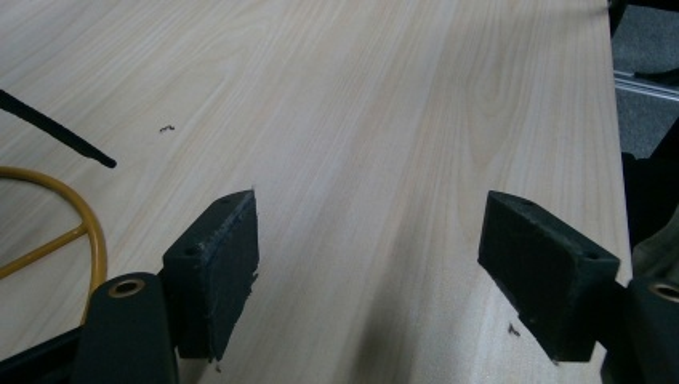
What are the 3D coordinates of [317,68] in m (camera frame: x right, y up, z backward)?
(-0.014, 0.080, -0.222)

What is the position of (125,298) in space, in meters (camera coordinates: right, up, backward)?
(-0.038, -0.019, -0.062)

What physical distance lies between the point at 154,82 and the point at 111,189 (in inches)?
3.13

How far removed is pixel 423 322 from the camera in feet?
0.46

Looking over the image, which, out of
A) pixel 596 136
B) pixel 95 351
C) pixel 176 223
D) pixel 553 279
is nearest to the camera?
pixel 95 351

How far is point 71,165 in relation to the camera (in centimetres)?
18.3

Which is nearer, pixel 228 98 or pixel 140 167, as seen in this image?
pixel 140 167

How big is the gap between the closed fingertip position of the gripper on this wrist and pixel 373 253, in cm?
4.6

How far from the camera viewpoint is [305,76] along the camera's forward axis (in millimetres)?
218

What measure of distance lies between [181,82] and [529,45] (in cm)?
22.9

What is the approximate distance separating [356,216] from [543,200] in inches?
3.63

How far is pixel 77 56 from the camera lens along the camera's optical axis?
0.23 meters

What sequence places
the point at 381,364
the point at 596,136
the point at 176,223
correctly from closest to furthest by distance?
the point at 381,364 → the point at 176,223 → the point at 596,136

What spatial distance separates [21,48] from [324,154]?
0.23 meters

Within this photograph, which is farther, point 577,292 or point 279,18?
point 279,18

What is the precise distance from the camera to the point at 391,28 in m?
0.24

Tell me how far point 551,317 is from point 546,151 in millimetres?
138

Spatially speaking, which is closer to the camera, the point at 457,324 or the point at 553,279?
the point at 553,279

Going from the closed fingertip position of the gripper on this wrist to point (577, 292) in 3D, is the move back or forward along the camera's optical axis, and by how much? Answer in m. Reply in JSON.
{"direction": "back", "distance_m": 0.045}

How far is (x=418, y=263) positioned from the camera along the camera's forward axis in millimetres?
152

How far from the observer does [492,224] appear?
3.77 inches

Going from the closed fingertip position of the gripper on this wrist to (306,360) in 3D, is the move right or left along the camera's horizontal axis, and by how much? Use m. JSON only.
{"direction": "left", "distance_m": 0.022}

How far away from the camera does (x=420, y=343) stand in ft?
0.44

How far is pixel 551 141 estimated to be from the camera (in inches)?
7.42

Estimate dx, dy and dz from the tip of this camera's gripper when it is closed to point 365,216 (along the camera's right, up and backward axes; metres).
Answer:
(0.003, -0.004, -0.051)

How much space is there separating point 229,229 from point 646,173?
36.5 cm

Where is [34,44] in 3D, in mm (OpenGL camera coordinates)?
(-211, 103, -239)
